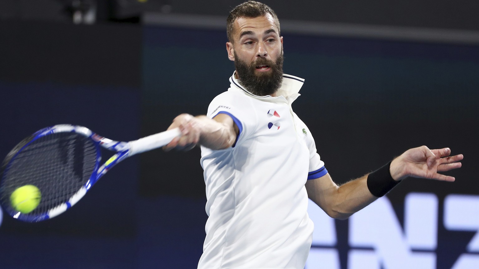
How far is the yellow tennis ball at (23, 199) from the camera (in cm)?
1003.6
